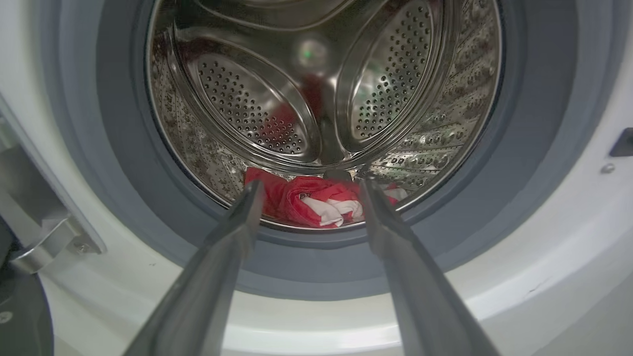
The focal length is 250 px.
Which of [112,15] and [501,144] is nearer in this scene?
[112,15]

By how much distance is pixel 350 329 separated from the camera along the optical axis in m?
0.285

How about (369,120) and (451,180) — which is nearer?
(451,180)

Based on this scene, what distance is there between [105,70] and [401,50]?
20.65 inches

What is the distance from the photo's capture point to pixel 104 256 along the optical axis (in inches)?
7.97

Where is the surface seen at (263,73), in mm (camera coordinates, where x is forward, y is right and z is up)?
(505, -111, 220)

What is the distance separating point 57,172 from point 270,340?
0.254 m

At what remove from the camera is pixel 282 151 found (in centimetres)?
61.2

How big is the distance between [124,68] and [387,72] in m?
0.499

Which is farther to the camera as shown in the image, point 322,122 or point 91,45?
point 322,122

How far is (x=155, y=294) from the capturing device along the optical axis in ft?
0.775

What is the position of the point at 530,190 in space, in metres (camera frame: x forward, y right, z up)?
(0.177, 0.159, -0.009)

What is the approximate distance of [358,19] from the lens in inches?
18.37

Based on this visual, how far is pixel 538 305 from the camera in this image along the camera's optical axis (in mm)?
246

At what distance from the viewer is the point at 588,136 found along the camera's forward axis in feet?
0.494

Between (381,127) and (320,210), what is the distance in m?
0.346

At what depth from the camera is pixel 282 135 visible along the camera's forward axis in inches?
23.37
